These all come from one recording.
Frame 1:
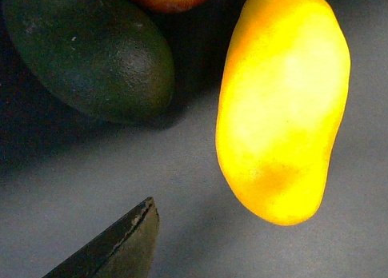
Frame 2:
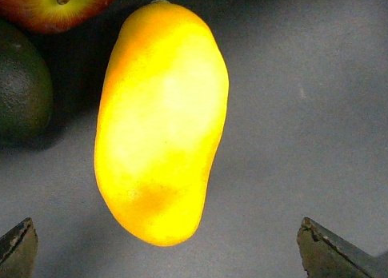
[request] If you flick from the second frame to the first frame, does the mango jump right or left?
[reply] right
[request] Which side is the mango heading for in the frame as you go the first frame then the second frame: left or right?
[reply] left
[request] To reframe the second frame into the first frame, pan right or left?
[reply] left
